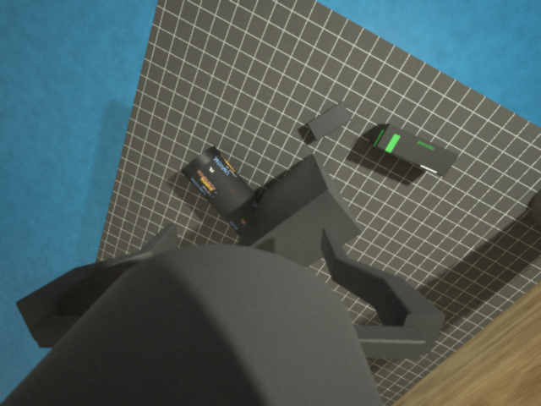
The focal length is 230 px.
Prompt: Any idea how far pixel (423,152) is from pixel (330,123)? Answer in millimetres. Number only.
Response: 126

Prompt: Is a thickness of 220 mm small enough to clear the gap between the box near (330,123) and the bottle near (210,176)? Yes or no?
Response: No

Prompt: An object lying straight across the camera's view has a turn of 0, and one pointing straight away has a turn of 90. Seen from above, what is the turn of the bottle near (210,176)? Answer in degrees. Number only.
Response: 50

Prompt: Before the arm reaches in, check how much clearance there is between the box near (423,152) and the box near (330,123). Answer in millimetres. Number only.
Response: 40

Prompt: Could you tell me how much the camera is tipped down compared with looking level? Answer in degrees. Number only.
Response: 70

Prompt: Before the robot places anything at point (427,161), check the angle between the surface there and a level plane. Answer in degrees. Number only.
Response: 0

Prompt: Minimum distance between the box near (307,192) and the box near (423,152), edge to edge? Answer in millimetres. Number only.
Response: 70

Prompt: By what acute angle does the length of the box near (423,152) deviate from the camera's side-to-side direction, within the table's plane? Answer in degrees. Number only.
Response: 23

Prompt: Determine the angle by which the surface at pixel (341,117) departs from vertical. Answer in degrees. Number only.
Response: 90

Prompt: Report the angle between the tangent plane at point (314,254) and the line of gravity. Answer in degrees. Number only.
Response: 90

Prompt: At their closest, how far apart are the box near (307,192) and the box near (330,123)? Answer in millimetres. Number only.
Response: 20

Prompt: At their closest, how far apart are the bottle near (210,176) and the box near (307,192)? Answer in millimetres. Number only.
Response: 5

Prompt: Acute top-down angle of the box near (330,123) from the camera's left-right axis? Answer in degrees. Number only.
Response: 32

